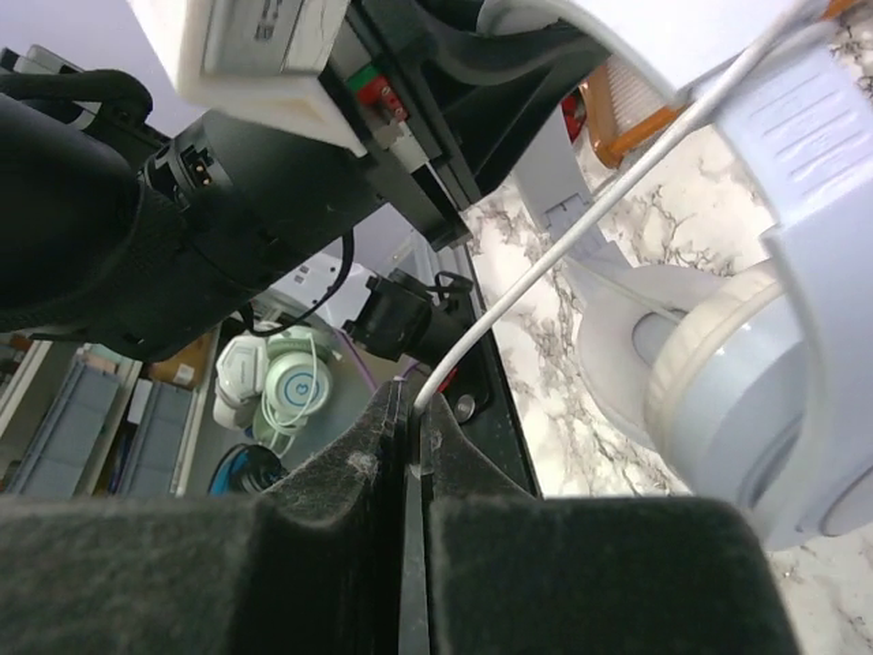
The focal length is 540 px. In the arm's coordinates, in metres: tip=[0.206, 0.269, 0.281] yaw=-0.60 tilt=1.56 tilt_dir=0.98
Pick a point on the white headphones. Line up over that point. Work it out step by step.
White headphones: at (716, 401)
Where the gripper would land: (801, 573)
Offset right in the image ≈ 0.063 m, after correcting for the viewing angle (in raw pixels, the point is left of the landing spot)
Offset up in the image ≈ -0.016 m, after correcting for the viewing angle (in raw pixels, the point is above the landing spot)
Image right, in the arm's axes = (cos(yaw), sin(yaw)) = (cos(-0.60), sin(-0.60)) = (0.825, -0.565)
Image up, in the arm's axes = (-sin(yaw), cos(yaw)) = (0.565, 0.825)
Move = offset right × image right + offset up × image up = 0.063 × (0.825, -0.565) + (-0.016) × (0.565, 0.825) = (0.043, -0.049) m
Goal = tip + move = (0.206, 0.269) + (0.043, -0.049) = (0.249, 0.220) m
Distance to move = √(0.043² + (-0.049)²) = 0.065 m
Already lined up (within 0.02 m)? 0.065 ≥ 0.02, so no
